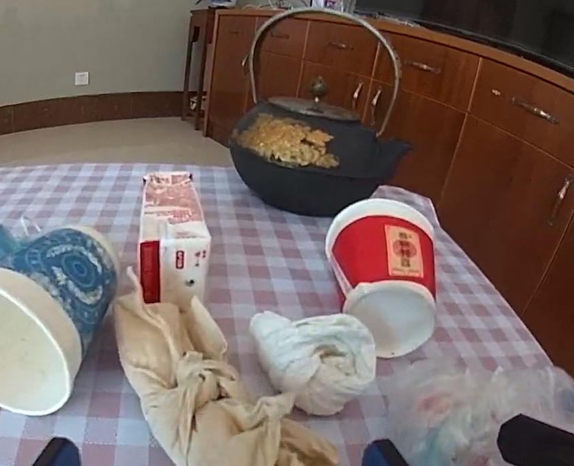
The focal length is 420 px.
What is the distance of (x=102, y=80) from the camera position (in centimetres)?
231.6

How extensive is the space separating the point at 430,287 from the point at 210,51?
2.260 metres

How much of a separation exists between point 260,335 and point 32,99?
8.488ft

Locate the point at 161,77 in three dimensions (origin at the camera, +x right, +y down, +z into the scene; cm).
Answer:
(-76.9, -106.7, 253.0)

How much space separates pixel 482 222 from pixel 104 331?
107.8 cm

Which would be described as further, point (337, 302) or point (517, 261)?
point (517, 261)

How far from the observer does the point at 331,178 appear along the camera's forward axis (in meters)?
0.340

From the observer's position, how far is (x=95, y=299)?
168 millimetres

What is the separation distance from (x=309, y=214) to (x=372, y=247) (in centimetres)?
14.9

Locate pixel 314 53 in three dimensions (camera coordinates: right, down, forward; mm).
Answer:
(128, -709, 1522)

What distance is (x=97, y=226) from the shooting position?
1.004ft

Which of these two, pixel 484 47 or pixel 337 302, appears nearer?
pixel 337 302

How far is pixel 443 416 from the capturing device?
14.5 centimetres

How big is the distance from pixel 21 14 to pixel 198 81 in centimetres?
116.8

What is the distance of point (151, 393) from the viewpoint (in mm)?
148

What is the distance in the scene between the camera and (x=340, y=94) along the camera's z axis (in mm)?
1450

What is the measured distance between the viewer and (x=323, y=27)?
1.450 m

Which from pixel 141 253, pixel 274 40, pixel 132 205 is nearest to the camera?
pixel 141 253

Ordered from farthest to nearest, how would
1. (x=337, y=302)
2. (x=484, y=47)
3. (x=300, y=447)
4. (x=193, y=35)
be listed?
(x=193, y=35), (x=484, y=47), (x=337, y=302), (x=300, y=447)

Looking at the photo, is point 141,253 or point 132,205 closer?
point 141,253

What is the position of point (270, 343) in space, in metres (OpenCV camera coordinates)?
(-0.007, 0.050, 0.184)

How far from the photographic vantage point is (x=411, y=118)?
122.1 centimetres

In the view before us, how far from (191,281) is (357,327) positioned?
88 millimetres
